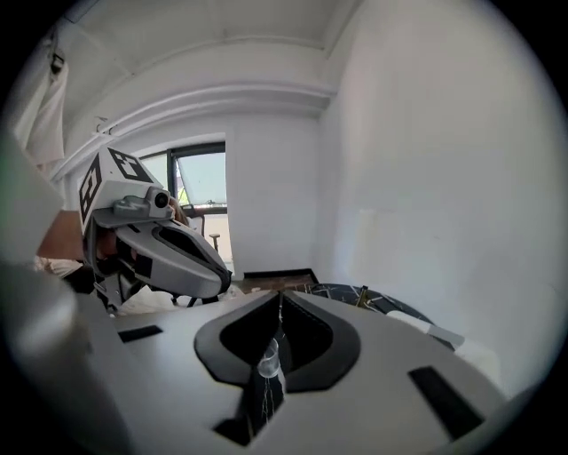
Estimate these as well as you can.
Q: Has the spot at pixel (255,211) got more than 3 m of space between it and the camera? Return a boolean.
A: false
Q: What's the depth to the spot at pixel (357,241)?
A: approximately 0.31 m
Q: Depth estimate for the spot at pixel (308,267), please.
A: approximately 1.83 m
Q: Find the distance between the spot at pixel (318,144) and the camera.
A: approximately 1.39 m
Q: how far the spot at pixel (242,171) from the spot at pixel (232,242)
A: approximately 0.85 m
Q: Please tell me the depth of the spot at pixel (270,203) as seen from the camera.
A: approximately 1.52 m
Q: Where along the depth axis is the spot at pixel (242,171), counting from the camera?
A: approximately 1.37 m
